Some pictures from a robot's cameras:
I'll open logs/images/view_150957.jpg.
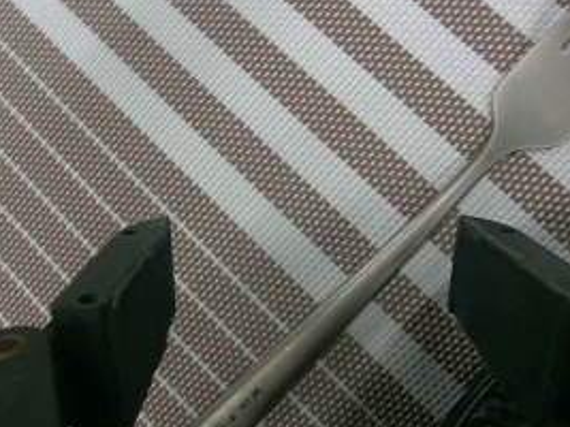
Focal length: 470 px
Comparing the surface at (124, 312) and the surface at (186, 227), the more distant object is the surface at (186, 227).
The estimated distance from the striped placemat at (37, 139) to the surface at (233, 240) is three inches.
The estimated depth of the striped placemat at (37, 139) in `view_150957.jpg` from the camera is six inches.
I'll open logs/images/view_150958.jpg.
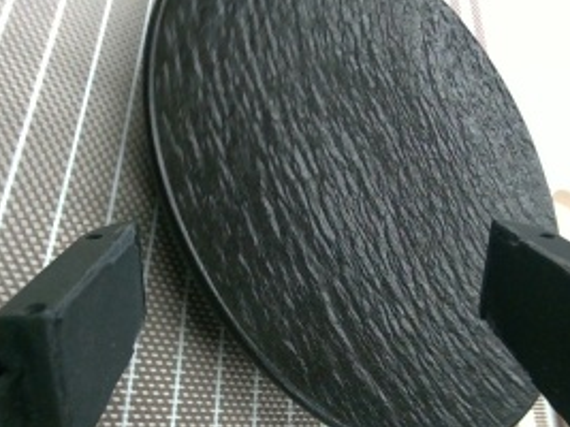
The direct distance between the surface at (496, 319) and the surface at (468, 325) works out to four inches.
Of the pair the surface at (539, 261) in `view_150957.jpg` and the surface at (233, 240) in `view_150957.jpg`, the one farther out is the surface at (233, 240) in `view_150957.jpg`.
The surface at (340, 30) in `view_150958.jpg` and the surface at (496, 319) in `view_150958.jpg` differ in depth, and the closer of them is the surface at (496, 319) in `view_150958.jpg`.
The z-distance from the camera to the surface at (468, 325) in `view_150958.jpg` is seven inches.
